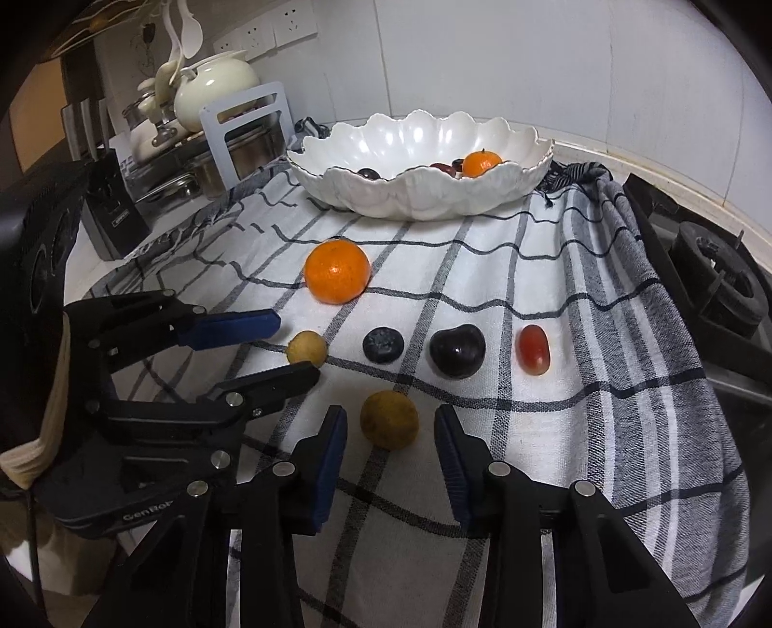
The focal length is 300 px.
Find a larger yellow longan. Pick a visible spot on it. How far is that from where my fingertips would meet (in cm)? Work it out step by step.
Where the fingertips would meet: at (392, 414), depth ≈ 12.9 cm
Larger yellow longan: at (390, 415), depth ≈ 12.4 cm
Forward = object depth - fingertip depth = 12.4 - 12.9 = -0.5 cm
Right of the fingertips ≈ -0.1 cm
Down from the fingertips ≈ -0.1 cm
Total distance = sqrt(forward^2 + right^2 + down^2) = sqrt((-0.5)^2 + (-0.1)^2 + (-0.1)^2) = 0.5 cm
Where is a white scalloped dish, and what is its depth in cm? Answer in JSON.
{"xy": [400, 149], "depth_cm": 35.6}
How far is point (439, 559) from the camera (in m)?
0.097
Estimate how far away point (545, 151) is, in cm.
22.7
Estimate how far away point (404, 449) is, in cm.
13.3
